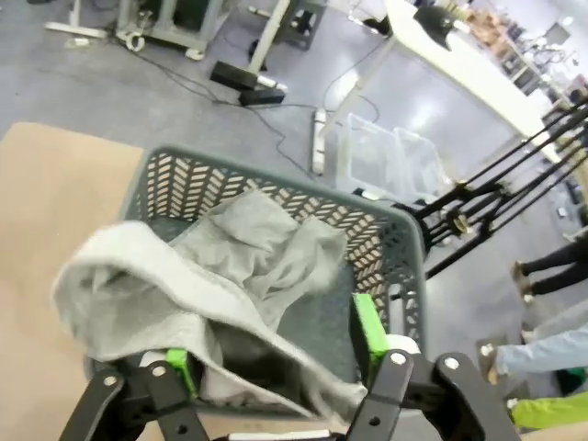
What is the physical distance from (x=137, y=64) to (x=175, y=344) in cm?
200.7

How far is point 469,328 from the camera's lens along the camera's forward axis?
5.791 ft

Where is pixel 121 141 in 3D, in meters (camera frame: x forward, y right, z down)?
(1.385, -0.807, -0.401)

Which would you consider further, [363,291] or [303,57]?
[303,57]

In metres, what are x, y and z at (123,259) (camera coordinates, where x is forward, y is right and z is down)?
(0.108, -0.061, 0.012)

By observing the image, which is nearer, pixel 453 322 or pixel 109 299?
pixel 109 299

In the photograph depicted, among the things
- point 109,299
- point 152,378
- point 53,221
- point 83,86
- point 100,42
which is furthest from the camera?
point 100,42

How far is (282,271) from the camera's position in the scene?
0.357 m

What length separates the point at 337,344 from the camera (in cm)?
40.1

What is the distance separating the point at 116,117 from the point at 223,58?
0.864m

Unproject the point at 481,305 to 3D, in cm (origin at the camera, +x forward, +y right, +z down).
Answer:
(190.1, 121.6, 51.0)

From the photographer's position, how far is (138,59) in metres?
1.650

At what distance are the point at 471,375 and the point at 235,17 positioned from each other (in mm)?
2802

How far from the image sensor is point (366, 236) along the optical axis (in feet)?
1.345

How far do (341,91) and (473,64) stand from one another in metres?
1.115

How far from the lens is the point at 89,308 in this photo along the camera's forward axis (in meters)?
0.113

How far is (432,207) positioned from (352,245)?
0.965m

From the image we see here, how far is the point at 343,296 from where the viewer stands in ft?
1.434

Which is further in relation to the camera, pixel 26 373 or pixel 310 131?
pixel 310 131

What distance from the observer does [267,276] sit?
35.5cm

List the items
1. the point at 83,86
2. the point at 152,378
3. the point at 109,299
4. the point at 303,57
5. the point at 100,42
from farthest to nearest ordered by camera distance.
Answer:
the point at 303,57
the point at 100,42
the point at 83,86
the point at 109,299
the point at 152,378

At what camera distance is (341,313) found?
42.4 centimetres

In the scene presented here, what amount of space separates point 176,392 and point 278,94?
6.508 ft
